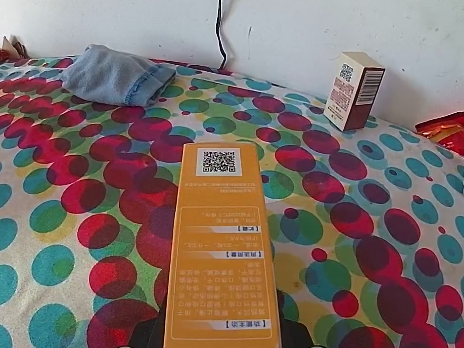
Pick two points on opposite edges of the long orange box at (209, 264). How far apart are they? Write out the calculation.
Actual size ≈ 3.0 cm
Edge pixels: (169, 264), (273, 264)
Size in pixels = 273 - 169 = 104 px
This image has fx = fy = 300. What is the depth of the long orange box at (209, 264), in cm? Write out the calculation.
Distance from the camera = focal length × actual size / size in pixels = 300 × 3.0 / 104 = 8.7 cm
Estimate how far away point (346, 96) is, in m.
0.210
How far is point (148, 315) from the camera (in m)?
0.126
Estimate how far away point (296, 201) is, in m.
0.176
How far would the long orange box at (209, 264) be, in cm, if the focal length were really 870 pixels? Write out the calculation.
Distance from the camera = focal length × actual size / size in pixels = 870 × 3.0 / 104 = 25.1 cm
